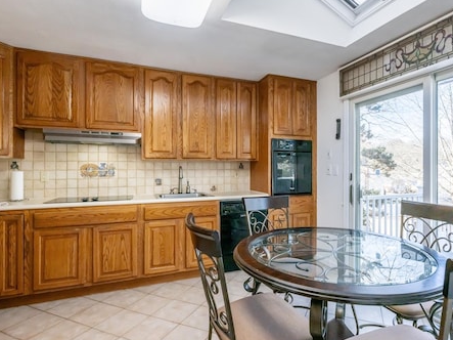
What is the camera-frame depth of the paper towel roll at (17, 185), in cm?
263.3
